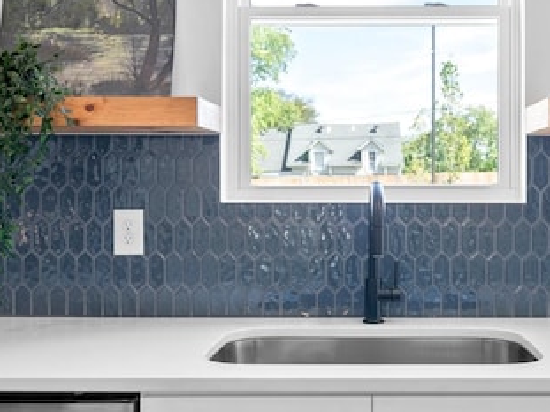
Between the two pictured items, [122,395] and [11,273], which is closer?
[122,395]

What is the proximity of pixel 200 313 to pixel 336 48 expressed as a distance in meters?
0.86

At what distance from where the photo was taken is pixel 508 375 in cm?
153

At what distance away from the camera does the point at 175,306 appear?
7.58 ft

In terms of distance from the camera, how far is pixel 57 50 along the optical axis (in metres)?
2.30

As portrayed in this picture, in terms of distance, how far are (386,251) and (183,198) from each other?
0.59 meters

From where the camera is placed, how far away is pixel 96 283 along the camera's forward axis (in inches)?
92.0

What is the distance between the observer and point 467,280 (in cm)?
221

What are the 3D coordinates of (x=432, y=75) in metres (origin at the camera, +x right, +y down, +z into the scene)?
(0.46, -0.38, 2.32)

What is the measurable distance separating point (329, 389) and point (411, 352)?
1.94ft

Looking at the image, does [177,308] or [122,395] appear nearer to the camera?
[122,395]

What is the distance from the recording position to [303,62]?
2355 millimetres

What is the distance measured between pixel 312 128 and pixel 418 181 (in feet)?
1.14

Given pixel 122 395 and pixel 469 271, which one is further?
pixel 469 271

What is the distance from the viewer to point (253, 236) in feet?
7.51

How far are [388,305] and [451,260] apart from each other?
0.22 m

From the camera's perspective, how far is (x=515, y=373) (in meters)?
1.54

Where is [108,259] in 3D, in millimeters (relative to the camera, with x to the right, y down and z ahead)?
(-459, 147, 2336)

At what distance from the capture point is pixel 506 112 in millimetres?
2257

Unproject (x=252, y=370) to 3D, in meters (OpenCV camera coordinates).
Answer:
(-0.04, 0.33, 1.63)

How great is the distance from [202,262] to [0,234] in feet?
1.71
